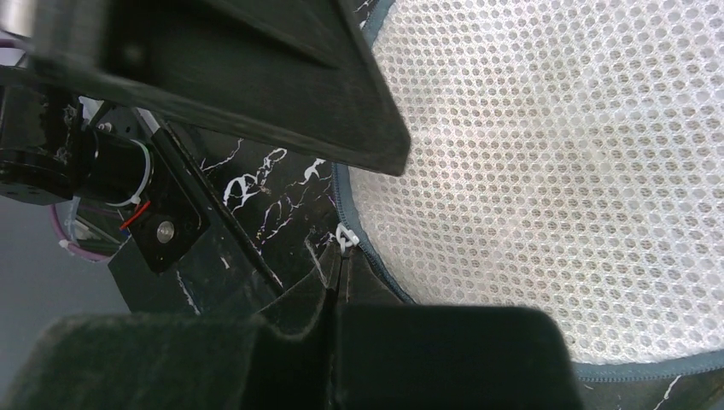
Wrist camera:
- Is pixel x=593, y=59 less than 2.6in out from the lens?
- Nope
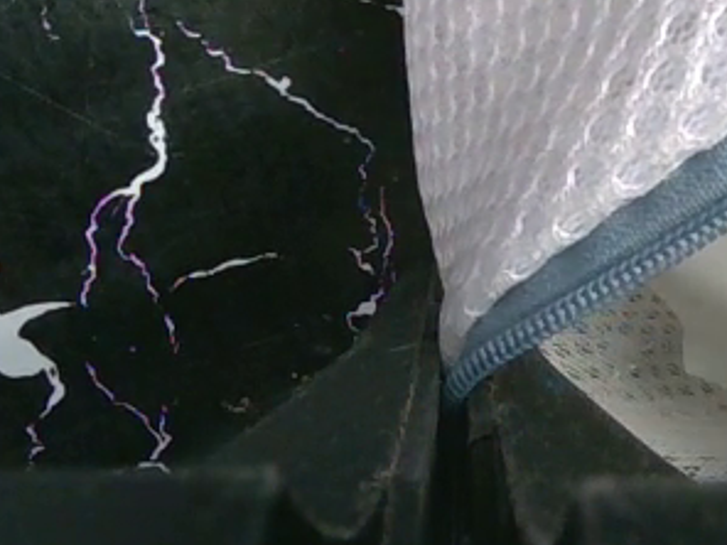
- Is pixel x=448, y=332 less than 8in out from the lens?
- Yep
